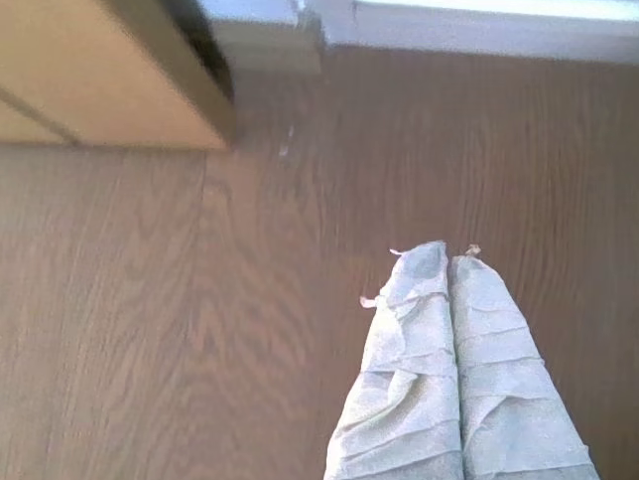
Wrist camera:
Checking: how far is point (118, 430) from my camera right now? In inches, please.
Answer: It's about 25.7 in away.
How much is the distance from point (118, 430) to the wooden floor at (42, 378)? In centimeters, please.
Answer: They're about 9.6 cm apart.
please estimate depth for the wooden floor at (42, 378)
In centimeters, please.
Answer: Roughly 67.2 cm from the viewpoint.
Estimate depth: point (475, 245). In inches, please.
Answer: That's 25.5 in.
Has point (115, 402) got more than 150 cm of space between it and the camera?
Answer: no
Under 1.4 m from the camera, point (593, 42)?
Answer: yes
